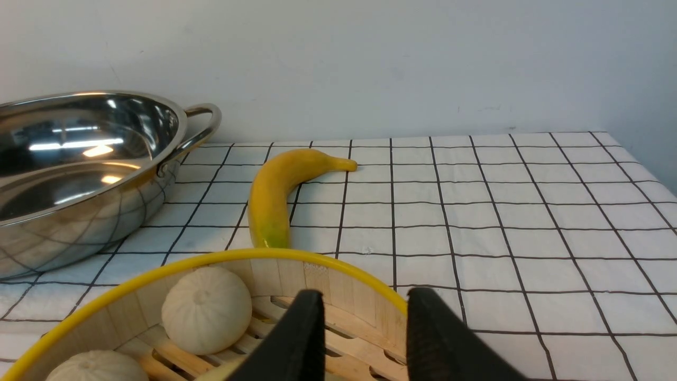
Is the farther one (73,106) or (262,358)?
(73,106)

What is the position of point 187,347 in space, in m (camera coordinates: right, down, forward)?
(-0.091, 0.084, 0.273)

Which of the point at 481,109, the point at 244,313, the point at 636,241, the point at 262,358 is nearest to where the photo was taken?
the point at 262,358

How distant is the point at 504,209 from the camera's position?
0.443 m

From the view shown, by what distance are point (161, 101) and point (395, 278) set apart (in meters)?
0.306

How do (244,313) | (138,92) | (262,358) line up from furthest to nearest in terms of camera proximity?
(138,92), (244,313), (262,358)

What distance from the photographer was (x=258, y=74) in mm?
549

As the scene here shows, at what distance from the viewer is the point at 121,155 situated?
53.0 cm

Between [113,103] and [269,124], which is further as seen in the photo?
[269,124]

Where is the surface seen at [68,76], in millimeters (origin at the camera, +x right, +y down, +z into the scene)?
(-326, -143, 562)

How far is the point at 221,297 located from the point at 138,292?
0.176ft

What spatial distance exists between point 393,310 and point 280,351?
0.618 ft

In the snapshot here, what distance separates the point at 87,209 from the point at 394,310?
243 millimetres

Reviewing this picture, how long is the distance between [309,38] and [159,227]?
0.253 metres

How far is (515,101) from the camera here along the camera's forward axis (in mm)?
556

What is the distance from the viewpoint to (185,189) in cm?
49.9

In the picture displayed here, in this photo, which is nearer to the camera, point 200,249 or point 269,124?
point 200,249

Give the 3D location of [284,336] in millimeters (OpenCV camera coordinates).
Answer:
(-12, 26, 91)

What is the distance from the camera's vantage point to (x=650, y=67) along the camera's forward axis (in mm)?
526

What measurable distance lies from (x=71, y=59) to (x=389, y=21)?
0.361 meters

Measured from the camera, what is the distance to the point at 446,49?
0.523 m

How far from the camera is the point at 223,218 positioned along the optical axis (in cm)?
44.9

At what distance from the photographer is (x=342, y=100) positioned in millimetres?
563
